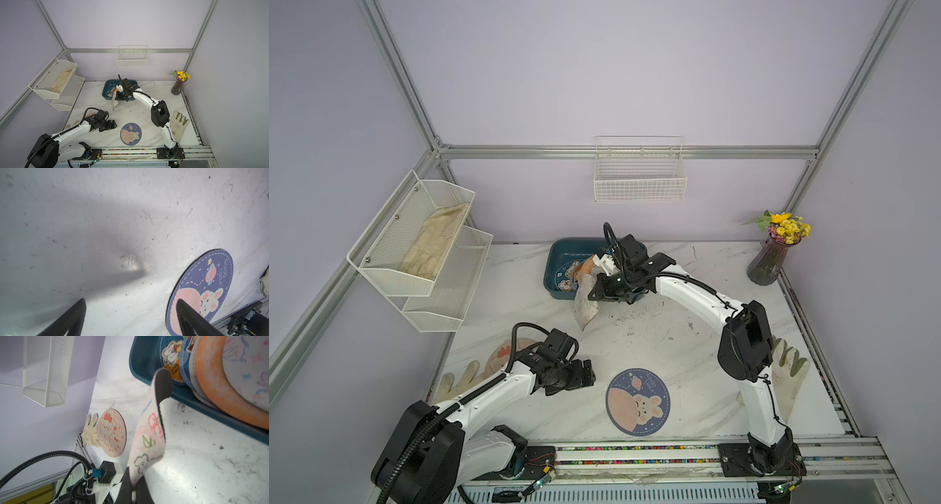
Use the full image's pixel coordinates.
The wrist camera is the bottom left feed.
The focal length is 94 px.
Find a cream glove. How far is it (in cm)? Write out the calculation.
Pixel: (90, 432)
Edges: (88, 413), (91, 445)
Span in the image = √((91 − 88)² + (445 − 413)²) = 32 px
Actual span ≈ 15.4 cm
Depth = focal length × actual span / span in the image = 94 × 15.4 / 32 = 45.2 cm
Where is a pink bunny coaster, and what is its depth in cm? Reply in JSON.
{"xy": [111, 432], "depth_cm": 37.3}
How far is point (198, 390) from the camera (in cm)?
16.8
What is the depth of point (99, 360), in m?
0.453
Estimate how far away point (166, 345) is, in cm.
22.4
